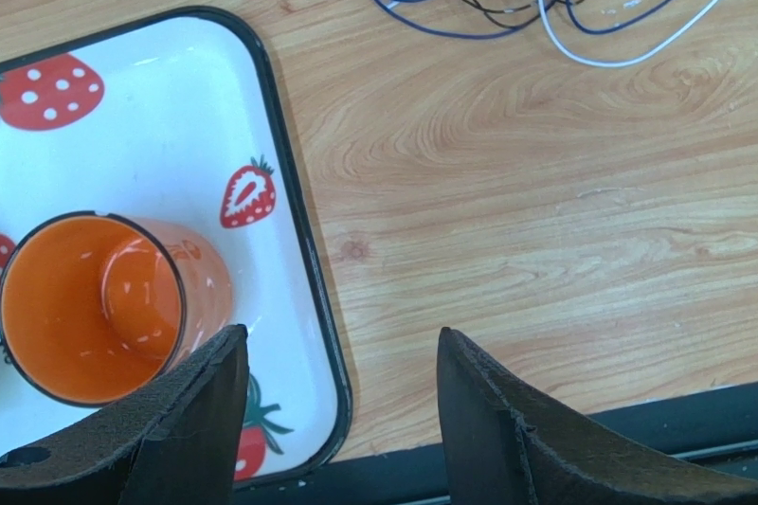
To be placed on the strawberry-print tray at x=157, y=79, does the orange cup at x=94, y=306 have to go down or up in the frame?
up
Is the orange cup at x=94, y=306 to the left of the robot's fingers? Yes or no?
Yes
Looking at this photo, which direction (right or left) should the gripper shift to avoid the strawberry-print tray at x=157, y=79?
right
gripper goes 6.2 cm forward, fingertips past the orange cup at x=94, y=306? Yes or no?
No
